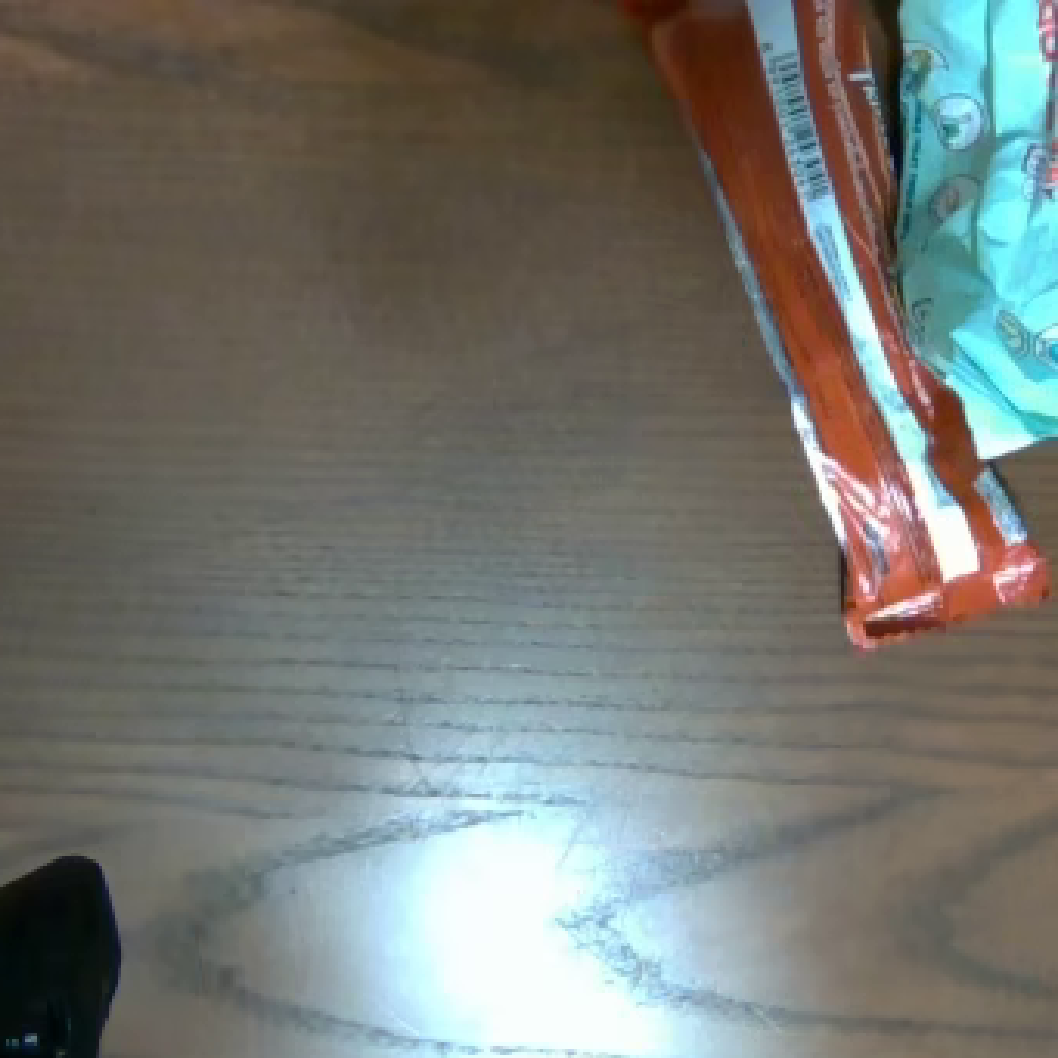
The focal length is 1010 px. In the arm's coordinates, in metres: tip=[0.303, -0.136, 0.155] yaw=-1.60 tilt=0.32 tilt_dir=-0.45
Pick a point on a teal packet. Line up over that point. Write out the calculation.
Teal packet: pixel (1025, 215)
Where the gripper would land: (509, 584)
Gap right in the image ~ 0.107 m
Gap up in the image ~ 0.086 m
Image right, in the arm's axes = (cos(yaw), sin(yaw)) = (cos(-1.60), sin(-1.60)) = (-0.029, -1.000)
Image up, in the arm's axes = (-sin(yaw), cos(yaw)) = (1.000, -0.029)
Move = gap right * image right + gap up * image up = 0.107 * (-0.029, -1.000) + 0.086 * (1.000, -0.029) = (0.083, -0.109) m
Goal = tip + move = (0.303, -0.136) + (0.083, -0.109) = (0.386, -0.245) m
Length of the move = sqrt(0.083**2 + (-0.109)**2) = 0.137 m
Lined up already (within 0.02 m)? 0.137 >= 0.02, so no
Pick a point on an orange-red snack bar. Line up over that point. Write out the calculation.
Orange-red snack bar: pixel (845, 342)
Where the gripper would land: (509, 584)
Gap right in the image ~ 0.075 m
Gap up in the image ~ 0.060 m
Image right, in the arm's axes = (cos(yaw), sin(yaw)) = (cos(-1.60), sin(-1.60)) = (-0.029, -1.000)
Image up, in the arm's axes = (-sin(yaw), cos(yaw)) = (1.000, -0.029)
Move = gap right * image right + gap up * image up = 0.075 * (-0.029, -1.000) + 0.060 * (1.000, -0.029) = (0.058, -0.077) m
Goal = tip + move = (0.303, -0.136) + (0.058, -0.077) = (0.361, -0.213) m
Length of the move = sqrt(0.058**2 + (-0.077)**2) = 0.096 m
Lined up already (within 0.02 m)? 0.096 >= 0.02, so no
